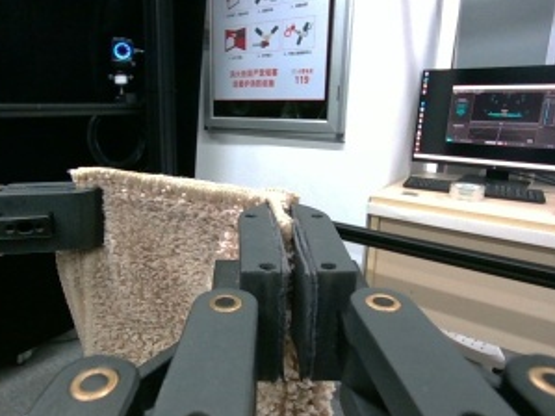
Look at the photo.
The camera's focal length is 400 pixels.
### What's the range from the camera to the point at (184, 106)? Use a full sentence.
The camera is separated from the point at (184, 106) by 1.42 meters.

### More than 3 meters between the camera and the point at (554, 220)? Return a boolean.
false

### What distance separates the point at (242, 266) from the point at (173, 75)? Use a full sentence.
The straight-line distance between the point at (242, 266) and the point at (173, 75) is 1.44 meters.

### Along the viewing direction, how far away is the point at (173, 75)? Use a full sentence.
The scene depth at the point at (173, 75) is 1.39 meters.

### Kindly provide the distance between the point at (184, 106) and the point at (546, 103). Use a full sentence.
The vector from the point at (184, 106) to the point at (546, 103) has a length of 1.22 meters.

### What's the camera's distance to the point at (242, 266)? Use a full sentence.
Relative to the camera, the point at (242, 266) sits at a depth of 0.08 meters.

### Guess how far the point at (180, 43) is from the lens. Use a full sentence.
The camera's distance to the point at (180, 43) comes out to 1.36 meters.

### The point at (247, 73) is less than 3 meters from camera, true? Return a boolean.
true

